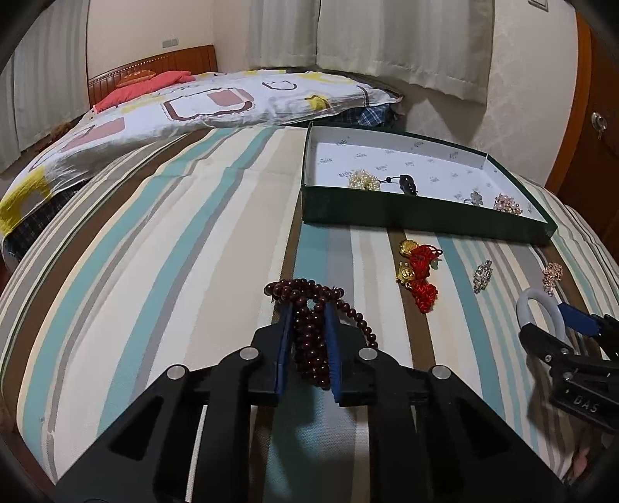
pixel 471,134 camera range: 70.3 centimeters
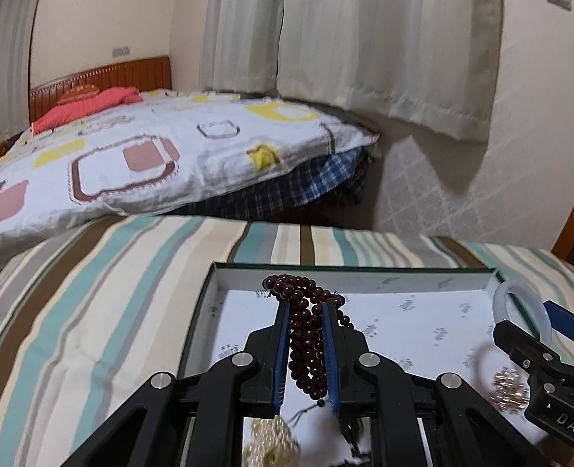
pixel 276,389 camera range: 6.2 centimeters
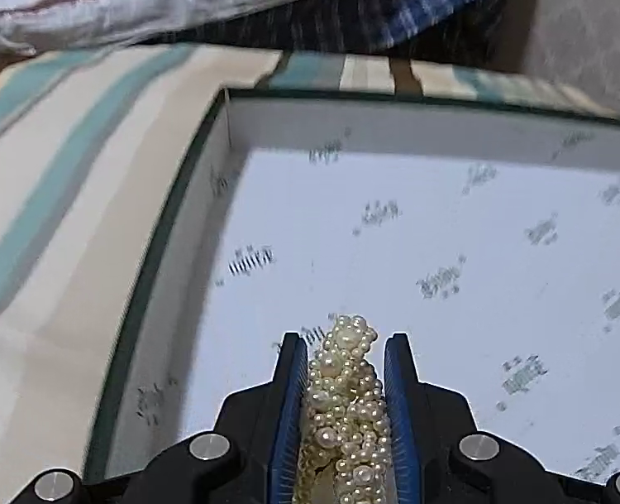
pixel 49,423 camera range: 14.6 centimeters
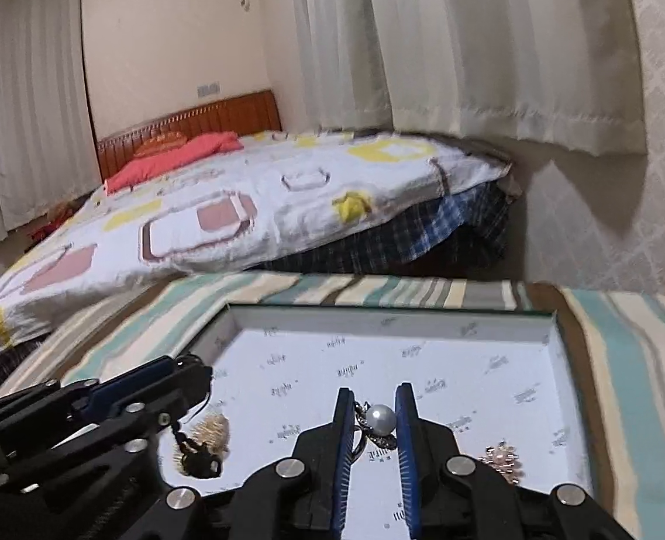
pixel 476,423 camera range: 22.1 centimeters
